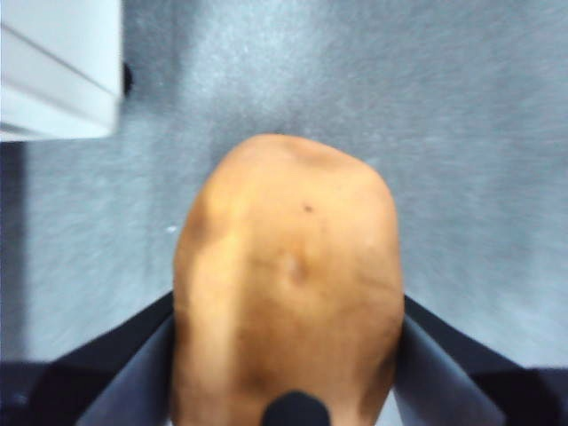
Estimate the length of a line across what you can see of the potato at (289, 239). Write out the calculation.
Physical size ≈ 6.1 cm
Edge pixels: (287, 392), (291, 136)
Size in the image = √((291 − 287)² + (392 − 136)²) = 256 px
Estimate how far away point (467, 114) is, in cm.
14.9
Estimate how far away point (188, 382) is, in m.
0.085
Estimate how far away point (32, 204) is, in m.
0.165
